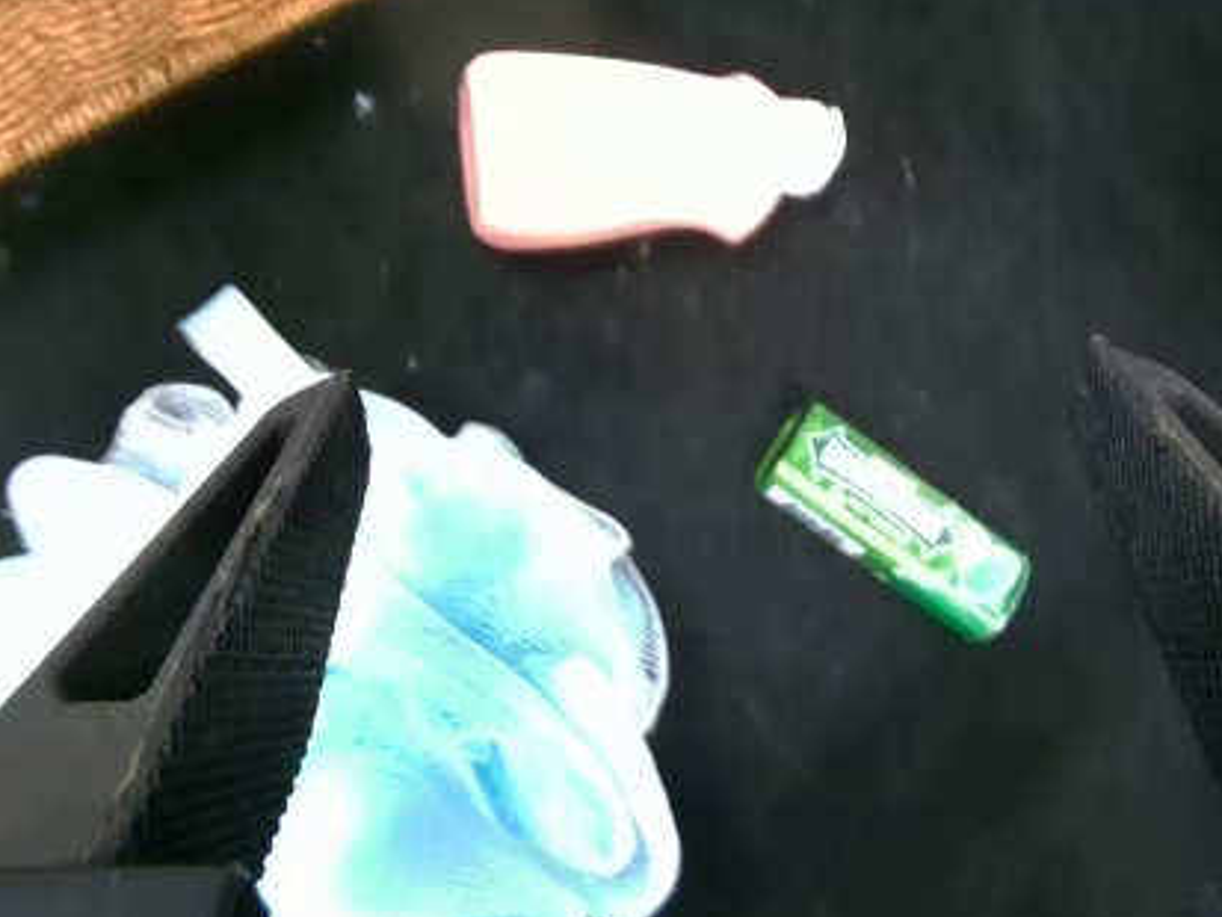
(1) Is the pink bottle more than 3 in wide, edge to edge? True or false?
Solution: false
(2) distance camera the pink bottle
(in inches)
Solution: 10.3
